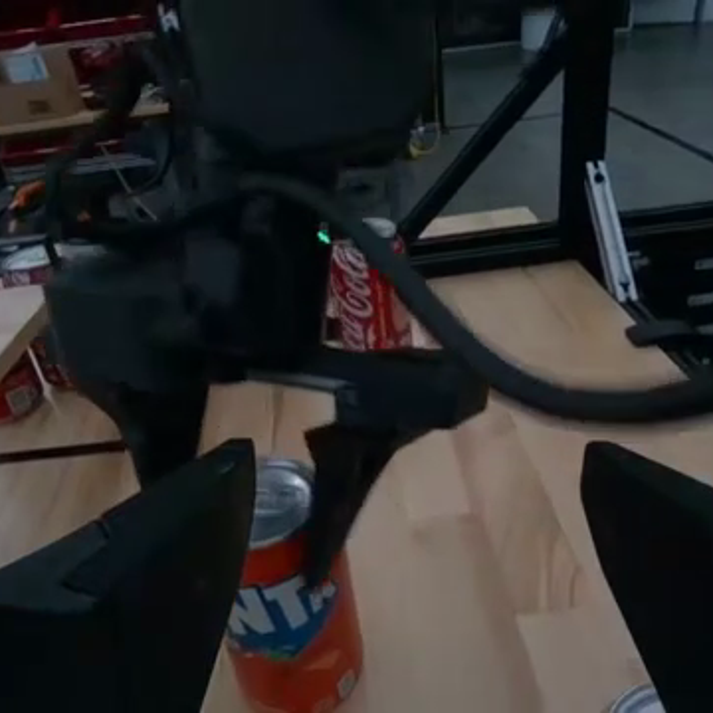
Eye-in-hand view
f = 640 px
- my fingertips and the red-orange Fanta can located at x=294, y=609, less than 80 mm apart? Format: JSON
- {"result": false}
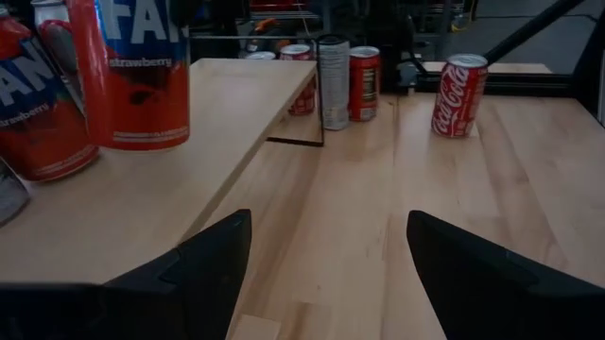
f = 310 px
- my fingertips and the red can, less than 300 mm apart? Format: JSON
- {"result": true}
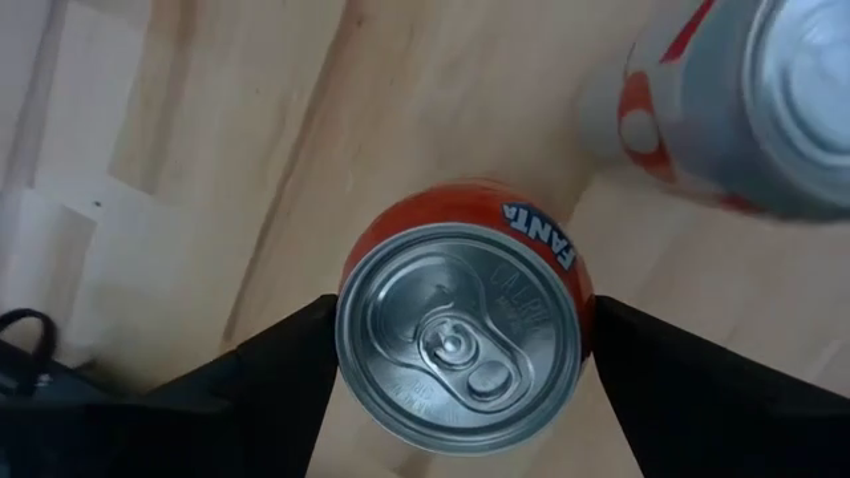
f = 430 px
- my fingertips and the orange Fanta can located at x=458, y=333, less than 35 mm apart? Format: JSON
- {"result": true}
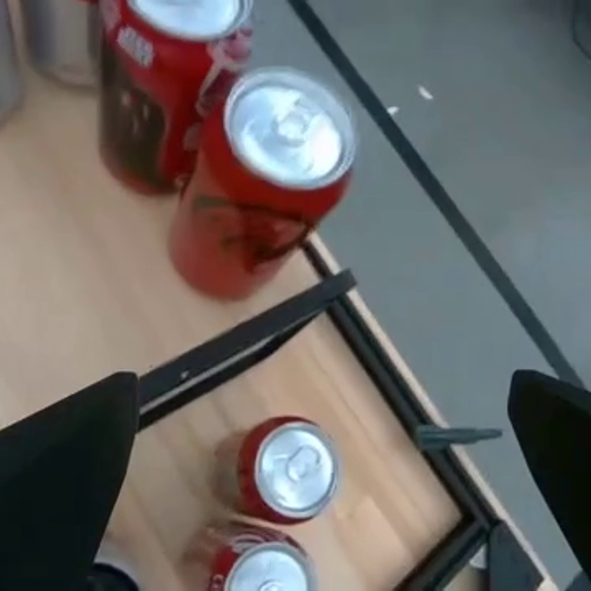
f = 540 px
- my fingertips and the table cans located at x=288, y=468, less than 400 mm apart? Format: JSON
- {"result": true}
